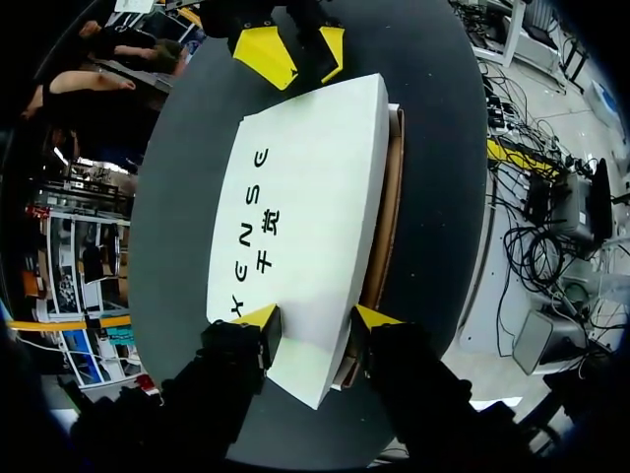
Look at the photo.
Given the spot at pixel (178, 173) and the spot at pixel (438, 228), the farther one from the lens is the spot at pixel (178, 173).
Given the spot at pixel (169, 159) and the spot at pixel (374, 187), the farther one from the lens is the spot at pixel (169, 159).
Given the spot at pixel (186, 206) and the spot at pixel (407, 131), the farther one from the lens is the spot at pixel (186, 206).
